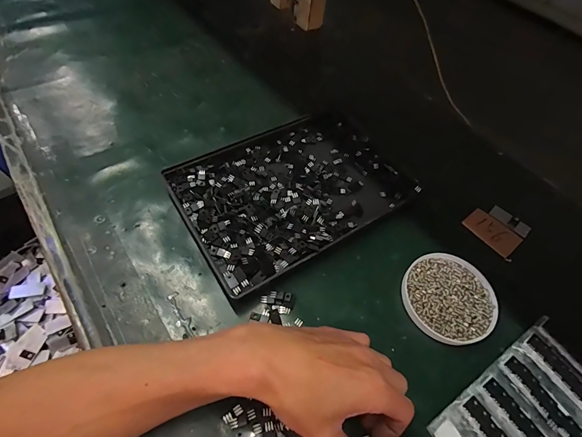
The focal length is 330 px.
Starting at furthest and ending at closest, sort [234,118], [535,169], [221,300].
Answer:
[535,169] → [234,118] → [221,300]

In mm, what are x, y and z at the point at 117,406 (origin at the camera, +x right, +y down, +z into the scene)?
(-123, 134, 234)

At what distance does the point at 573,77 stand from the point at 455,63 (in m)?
0.546

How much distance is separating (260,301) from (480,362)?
22.9 cm

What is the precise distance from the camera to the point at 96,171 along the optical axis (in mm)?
434

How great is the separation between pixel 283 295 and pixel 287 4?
65.2 cm

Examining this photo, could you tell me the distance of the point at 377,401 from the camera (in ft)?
0.781

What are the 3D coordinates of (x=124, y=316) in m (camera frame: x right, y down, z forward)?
(-0.167, 0.098, 0.329)

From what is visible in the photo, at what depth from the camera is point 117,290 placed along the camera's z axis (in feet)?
1.124

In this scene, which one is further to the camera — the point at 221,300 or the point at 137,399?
the point at 221,300

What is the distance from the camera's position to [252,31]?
0.659 m

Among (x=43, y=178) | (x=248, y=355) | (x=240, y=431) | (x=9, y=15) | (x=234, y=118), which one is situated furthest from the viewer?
(x=9, y=15)

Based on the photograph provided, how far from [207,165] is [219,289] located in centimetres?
16.5

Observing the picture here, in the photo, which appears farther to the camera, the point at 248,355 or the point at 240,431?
the point at 240,431

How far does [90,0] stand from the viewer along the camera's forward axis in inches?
26.94

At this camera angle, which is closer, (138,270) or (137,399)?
(137,399)

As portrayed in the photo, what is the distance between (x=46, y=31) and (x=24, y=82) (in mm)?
161

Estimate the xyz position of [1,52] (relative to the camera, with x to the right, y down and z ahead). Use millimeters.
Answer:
(-481, -275, 546)

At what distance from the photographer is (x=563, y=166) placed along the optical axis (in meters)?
1.649

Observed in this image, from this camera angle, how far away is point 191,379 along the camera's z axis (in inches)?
9.13

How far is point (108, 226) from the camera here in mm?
388

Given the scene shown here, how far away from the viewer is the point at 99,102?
1.628 feet

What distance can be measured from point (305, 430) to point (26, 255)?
0.579m
